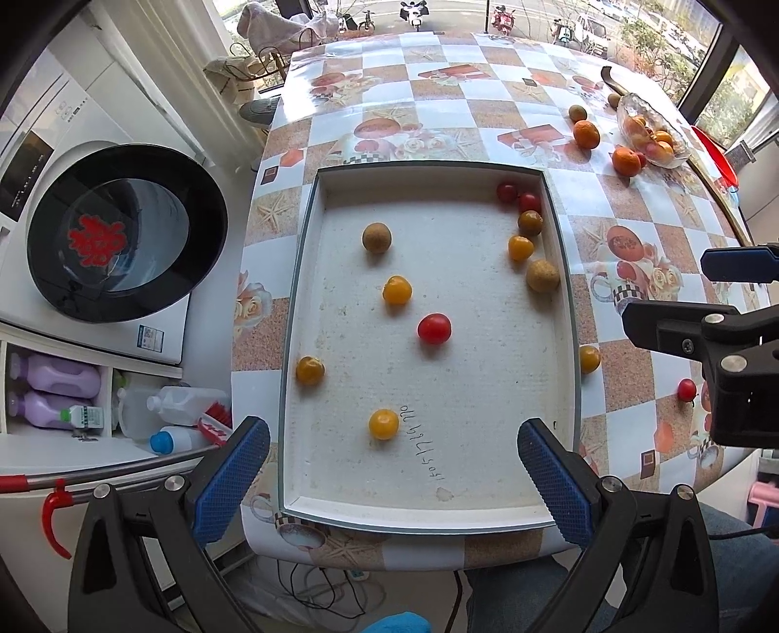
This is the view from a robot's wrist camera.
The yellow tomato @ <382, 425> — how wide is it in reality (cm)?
Approximately 2 centimetres.

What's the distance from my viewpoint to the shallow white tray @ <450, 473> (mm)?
I'd say 204 millimetres.

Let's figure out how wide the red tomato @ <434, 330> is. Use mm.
I'd say 24 millimetres.

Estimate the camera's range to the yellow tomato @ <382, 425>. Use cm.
20 centimetres from the camera.

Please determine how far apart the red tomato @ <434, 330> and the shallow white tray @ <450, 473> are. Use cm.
About 11 centimetres, straight-line.

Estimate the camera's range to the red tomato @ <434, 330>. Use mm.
I'd estimate 213 millimetres.

